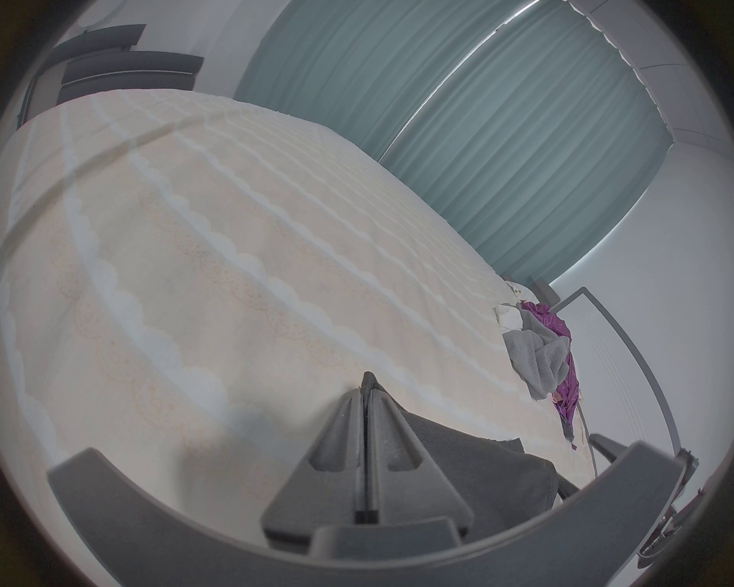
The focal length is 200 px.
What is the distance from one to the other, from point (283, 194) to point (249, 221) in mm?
78

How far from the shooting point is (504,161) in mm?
1000

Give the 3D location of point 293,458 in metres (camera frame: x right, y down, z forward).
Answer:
(-0.034, 0.076, 0.072)

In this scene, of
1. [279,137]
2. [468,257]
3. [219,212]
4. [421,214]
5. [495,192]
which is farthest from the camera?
[495,192]

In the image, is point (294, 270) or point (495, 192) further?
point (495, 192)

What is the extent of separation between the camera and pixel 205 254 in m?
0.10

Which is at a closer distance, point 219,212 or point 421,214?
point 219,212

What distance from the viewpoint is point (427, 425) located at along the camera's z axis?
11.9 centimetres

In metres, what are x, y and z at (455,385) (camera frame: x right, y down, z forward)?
(0.089, 0.091, 0.176)

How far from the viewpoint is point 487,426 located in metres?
0.16

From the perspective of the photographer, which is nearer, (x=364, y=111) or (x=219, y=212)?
(x=219, y=212)

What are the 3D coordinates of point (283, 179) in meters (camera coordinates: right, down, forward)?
(-0.109, -0.151, 0.226)

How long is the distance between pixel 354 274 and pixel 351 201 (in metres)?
0.18

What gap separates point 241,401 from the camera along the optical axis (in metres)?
0.07

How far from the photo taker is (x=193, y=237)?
0.345 feet

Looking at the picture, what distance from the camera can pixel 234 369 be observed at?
8.2 cm

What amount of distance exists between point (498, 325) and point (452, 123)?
1354 mm

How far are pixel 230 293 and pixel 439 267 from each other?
1.169 ft

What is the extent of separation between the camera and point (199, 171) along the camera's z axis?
14.0 centimetres

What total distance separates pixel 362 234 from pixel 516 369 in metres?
0.37

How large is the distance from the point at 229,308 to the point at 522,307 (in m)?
0.64

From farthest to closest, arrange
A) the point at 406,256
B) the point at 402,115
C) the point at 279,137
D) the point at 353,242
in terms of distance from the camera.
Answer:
the point at 402,115
the point at 279,137
the point at 406,256
the point at 353,242

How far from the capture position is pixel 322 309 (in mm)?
140
